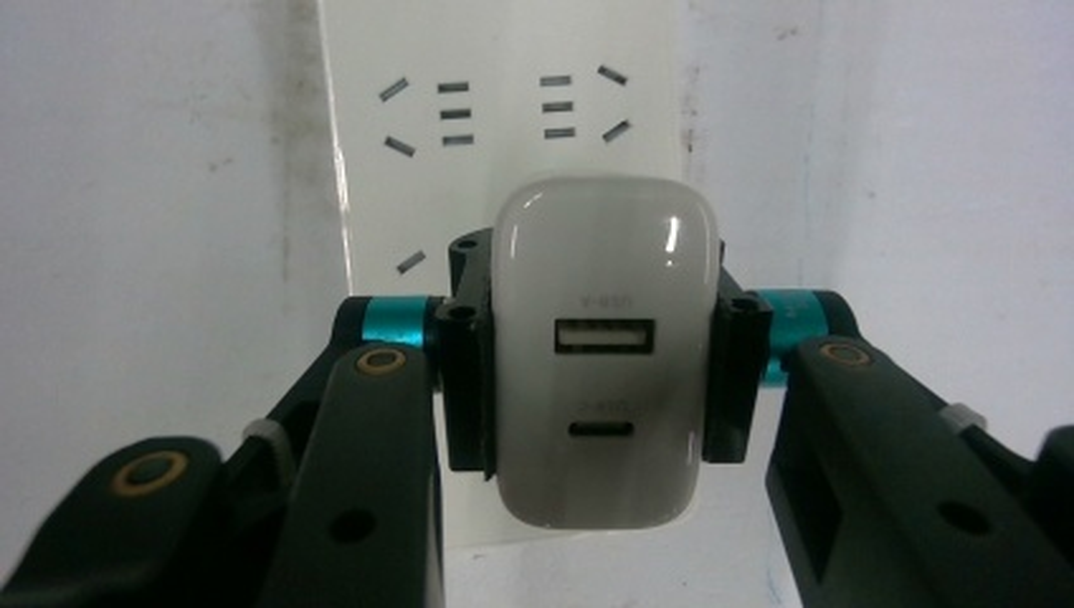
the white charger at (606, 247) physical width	3.4 centimetres.
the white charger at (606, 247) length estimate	6.0 centimetres.
